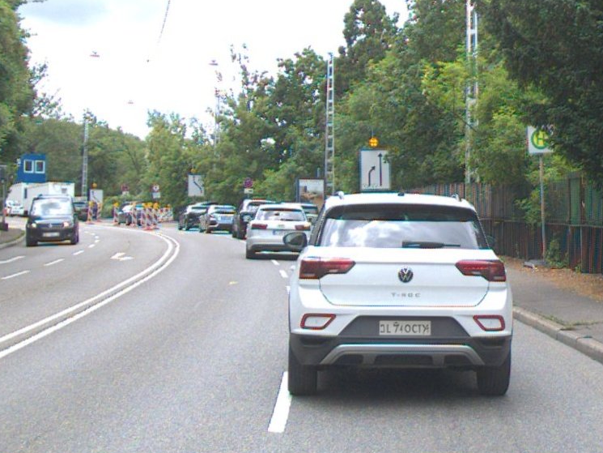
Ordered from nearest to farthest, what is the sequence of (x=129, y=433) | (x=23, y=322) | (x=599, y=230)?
(x=129, y=433)
(x=23, y=322)
(x=599, y=230)

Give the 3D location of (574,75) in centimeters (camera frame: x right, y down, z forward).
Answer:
(375, -198, 1771)

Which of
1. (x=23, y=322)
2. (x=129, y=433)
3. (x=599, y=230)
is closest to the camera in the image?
(x=129, y=433)

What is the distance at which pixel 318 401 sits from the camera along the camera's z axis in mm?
10037

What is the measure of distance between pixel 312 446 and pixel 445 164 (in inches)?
1521

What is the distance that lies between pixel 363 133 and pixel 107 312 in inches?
1516

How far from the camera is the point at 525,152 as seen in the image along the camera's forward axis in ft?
98.5

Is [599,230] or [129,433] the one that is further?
[599,230]

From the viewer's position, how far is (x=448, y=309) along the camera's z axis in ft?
31.0

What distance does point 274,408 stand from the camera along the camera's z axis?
32.0ft

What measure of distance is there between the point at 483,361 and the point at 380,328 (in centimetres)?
78

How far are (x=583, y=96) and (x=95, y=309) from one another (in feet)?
25.6

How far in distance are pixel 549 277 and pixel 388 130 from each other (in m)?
29.8

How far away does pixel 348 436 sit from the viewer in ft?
28.3

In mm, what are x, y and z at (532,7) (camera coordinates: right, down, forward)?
(3394, -3081, 18977)

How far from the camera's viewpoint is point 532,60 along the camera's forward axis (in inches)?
777

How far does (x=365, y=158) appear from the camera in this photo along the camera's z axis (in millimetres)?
53121

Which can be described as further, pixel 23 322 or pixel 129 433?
pixel 23 322

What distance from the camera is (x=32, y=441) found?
339 inches

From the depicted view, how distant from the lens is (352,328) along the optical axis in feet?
30.8

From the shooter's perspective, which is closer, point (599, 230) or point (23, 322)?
point (23, 322)

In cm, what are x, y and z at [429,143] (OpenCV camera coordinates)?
(533, -327, 5441)

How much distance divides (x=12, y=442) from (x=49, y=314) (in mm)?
9680
